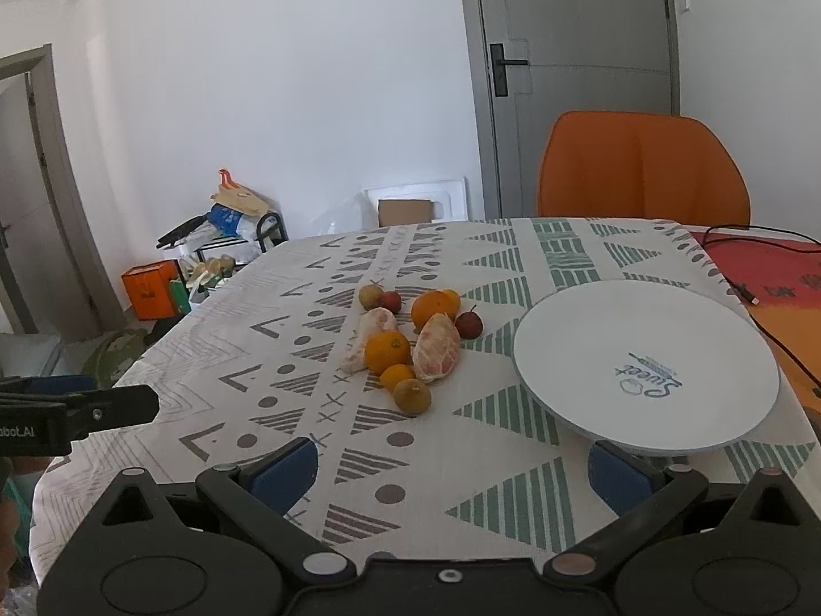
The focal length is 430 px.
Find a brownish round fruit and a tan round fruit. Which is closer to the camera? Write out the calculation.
Brownish round fruit: pixel (370, 294), depth ≈ 45.0 cm
Tan round fruit: pixel (411, 394), depth ≈ 30.5 cm
Comparison: 30.5 < 45.0
Answer: tan round fruit
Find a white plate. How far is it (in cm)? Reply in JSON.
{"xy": [654, 368], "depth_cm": 31.5}
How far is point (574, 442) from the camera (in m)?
0.270
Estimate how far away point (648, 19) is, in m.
1.241
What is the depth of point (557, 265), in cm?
48.7
